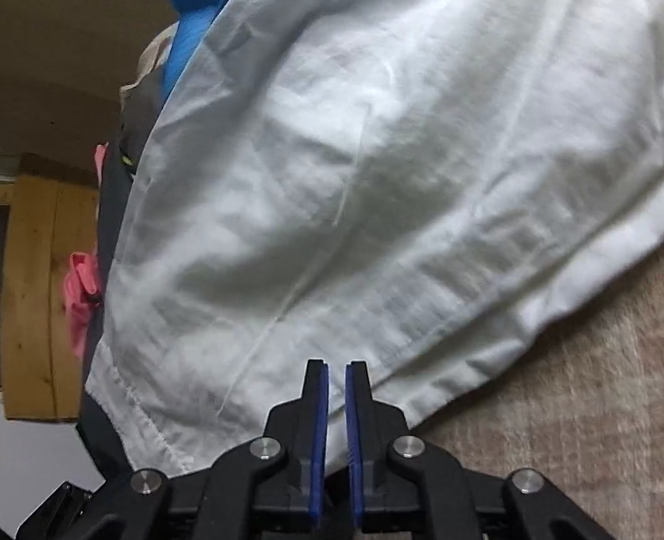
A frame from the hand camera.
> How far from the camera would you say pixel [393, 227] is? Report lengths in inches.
4 in
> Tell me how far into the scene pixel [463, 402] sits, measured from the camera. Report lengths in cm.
11 cm
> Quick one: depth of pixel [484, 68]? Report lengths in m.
0.08 m
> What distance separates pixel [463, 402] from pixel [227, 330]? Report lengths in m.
0.08 m
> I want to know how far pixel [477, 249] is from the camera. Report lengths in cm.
10 cm
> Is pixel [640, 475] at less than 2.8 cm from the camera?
No
